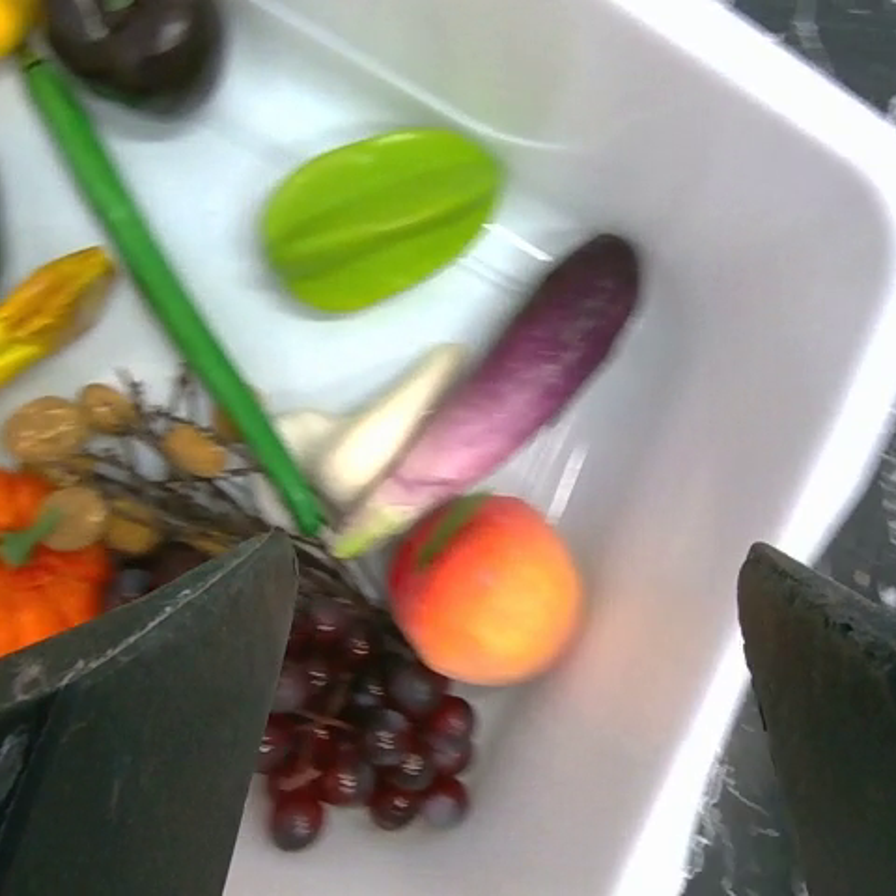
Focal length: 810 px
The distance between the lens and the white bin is 10.2 inches.
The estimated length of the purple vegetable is 5.8 inches.
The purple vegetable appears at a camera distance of 12.4 inches.
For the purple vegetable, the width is 1.3 inches.
